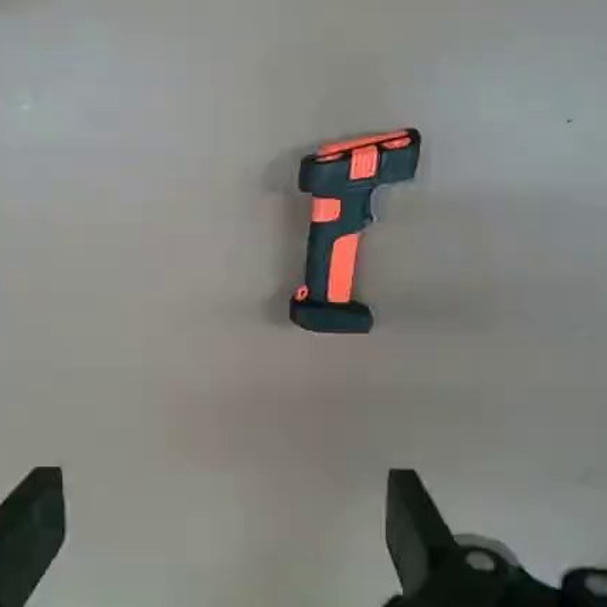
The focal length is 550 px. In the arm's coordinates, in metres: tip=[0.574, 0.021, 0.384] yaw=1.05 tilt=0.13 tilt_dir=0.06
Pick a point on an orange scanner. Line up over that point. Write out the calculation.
Orange scanner: at (349, 229)
Going straight down, the gripper lands at: (226, 258)
Offset right in the image ≈ 0.111 m
Offset up in the image ≈ 0.030 m
Image right, in the arm's axes = (cos(yaw), sin(yaw)) = (cos(1.05), sin(1.05)) = (0.498, 0.867)
Image up, in the arm's axes = (-sin(yaw), cos(yaw)) = (-0.867, 0.498)
Move = offset right * image right + offset up * image up = 0.111 * (0.498, 0.867) + 0.030 * (-0.867, 0.498) = (0.029, 0.111) m
Target = tip + move = (0.574, 0.021) + (0.029, 0.111) = (0.603, 0.132) m
Length of the move = sqrt(0.029^2 + 0.111^2) = 0.115 m
Already lined up (within 0.02 m)? 0.115 >= 0.02, so no
